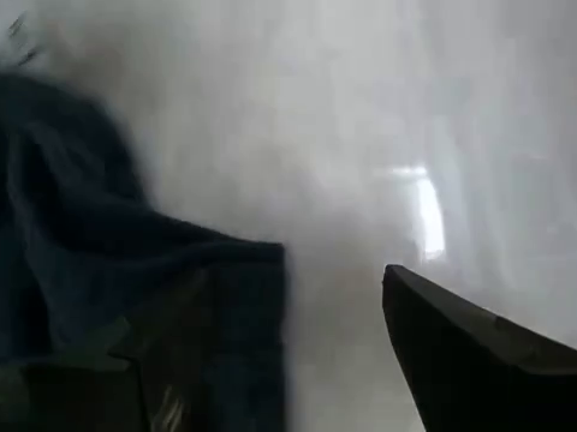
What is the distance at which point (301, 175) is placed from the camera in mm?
148

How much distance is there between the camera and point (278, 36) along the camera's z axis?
157 mm

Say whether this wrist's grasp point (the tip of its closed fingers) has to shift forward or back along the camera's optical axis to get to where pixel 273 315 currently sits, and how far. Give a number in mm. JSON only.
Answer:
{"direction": "forward", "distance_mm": 34}

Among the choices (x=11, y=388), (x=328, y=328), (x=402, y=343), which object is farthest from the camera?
(x=328, y=328)

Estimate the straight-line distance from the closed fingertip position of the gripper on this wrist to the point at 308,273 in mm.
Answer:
35

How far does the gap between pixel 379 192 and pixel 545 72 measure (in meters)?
0.070

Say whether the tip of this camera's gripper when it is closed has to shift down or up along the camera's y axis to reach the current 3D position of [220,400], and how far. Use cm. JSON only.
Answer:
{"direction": "down", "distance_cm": 4.7}

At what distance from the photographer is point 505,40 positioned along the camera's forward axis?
14.5 centimetres

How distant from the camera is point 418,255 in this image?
13.9 centimetres

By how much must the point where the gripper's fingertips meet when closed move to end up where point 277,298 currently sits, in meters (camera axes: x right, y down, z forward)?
(-0.007, 0.011, 0.034)

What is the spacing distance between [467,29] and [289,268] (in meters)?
0.110

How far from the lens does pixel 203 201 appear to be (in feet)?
0.500

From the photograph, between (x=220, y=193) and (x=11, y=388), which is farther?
(x=220, y=193)

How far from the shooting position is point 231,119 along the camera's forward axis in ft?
0.509

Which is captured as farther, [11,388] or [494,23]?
[494,23]

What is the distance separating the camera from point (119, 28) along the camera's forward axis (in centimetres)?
16.9

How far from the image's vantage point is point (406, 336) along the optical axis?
0.099 meters

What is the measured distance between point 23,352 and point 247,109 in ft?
0.416

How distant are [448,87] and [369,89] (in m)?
0.028

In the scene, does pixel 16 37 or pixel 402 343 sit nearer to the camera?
pixel 402 343

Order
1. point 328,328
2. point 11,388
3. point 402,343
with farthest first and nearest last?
1. point 328,328
2. point 402,343
3. point 11,388

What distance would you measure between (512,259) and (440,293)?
61 millimetres

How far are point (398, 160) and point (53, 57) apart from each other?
0.533ft

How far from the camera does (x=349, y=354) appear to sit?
13.9cm

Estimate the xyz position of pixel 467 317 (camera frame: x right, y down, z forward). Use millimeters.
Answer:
(34, 19, 77)

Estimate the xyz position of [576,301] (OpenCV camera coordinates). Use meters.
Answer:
(0.091, 0.027, 0.129)

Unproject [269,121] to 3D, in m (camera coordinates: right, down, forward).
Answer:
(-0.008, -0.037, 0.153)
